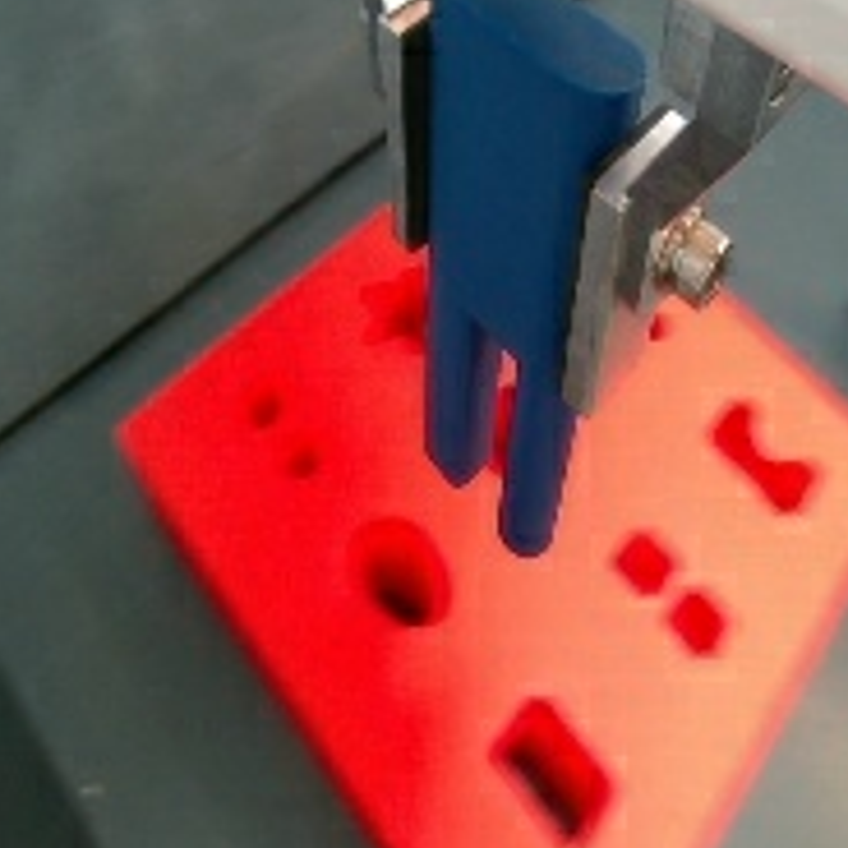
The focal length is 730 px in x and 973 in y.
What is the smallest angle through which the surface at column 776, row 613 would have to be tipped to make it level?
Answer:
approx. 1 degree
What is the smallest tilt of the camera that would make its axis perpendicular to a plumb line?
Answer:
approx. 56 degrees
